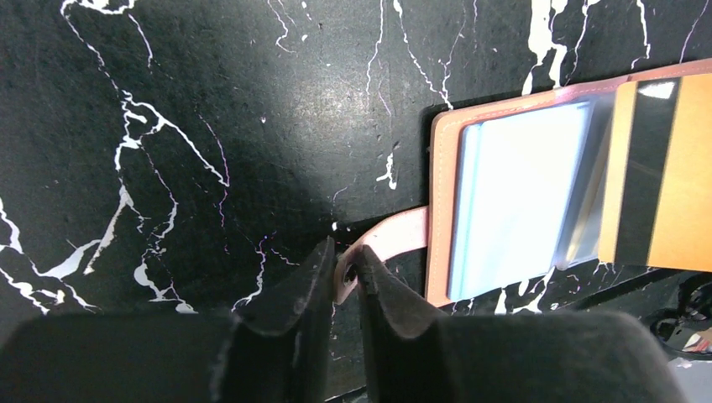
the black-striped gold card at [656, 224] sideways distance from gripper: Right by 0.133 m
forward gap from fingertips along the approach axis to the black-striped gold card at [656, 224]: 0.009 m
